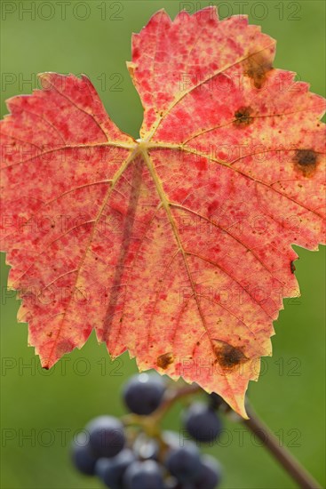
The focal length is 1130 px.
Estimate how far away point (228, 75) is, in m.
0.257
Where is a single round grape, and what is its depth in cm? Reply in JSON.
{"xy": [144, 393], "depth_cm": 34.9}
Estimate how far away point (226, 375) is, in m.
0.257
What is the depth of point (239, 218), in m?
0.260
